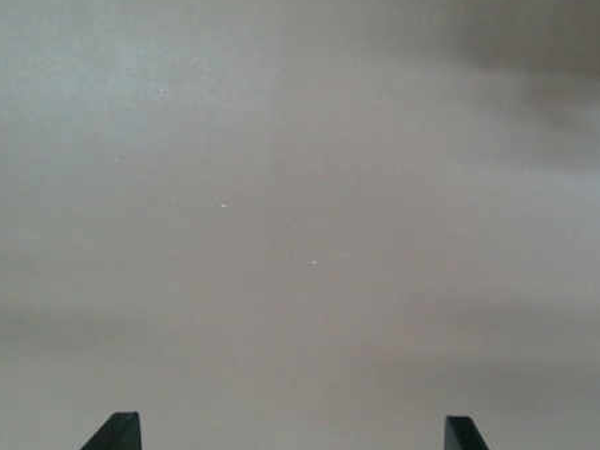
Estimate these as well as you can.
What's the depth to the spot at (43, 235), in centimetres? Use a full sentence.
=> The spot at (43, 235) has a depth from the camera of 61.6 cm.
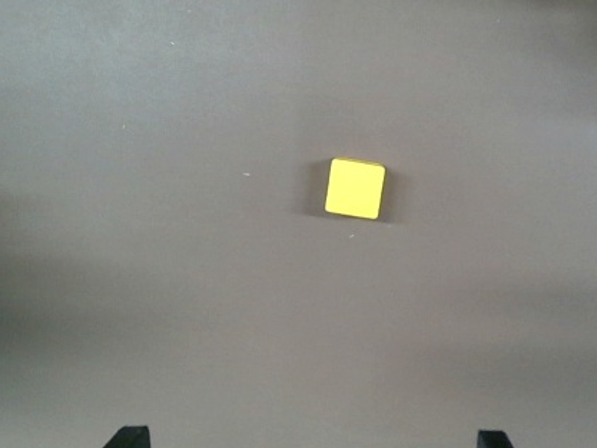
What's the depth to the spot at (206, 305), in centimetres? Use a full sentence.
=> The spot at (206, 305) has a depth from the camera of 59.9 cm.
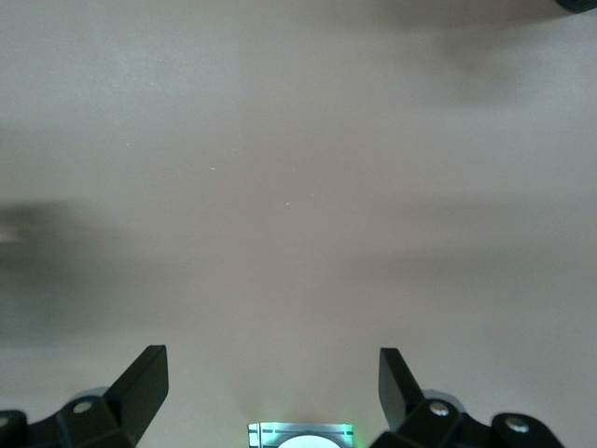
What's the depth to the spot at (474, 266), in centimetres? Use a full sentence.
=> The spot at (474, 266) has a depth from the camera of 57.4 cm.
